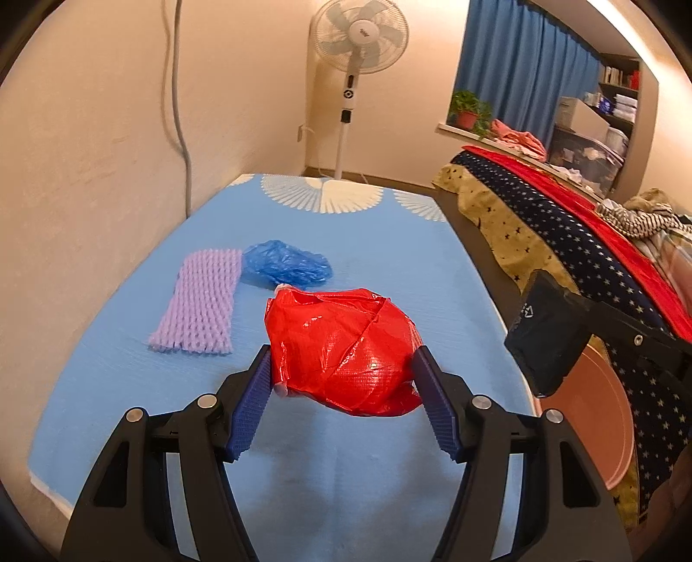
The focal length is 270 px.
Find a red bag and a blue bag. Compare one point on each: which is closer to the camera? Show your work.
Red bag: at (342, 350), depth ≈ 10.8 cm
Blue bag: at (288, 264), depth ≈ 29.0 cm
Comparison: 10.8 < 29.0
Closer to the camera: red bag
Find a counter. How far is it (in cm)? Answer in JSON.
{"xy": [389, 260], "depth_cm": 37.0}
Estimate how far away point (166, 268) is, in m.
0.27
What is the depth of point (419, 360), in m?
0.10
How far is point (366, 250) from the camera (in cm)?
38.1
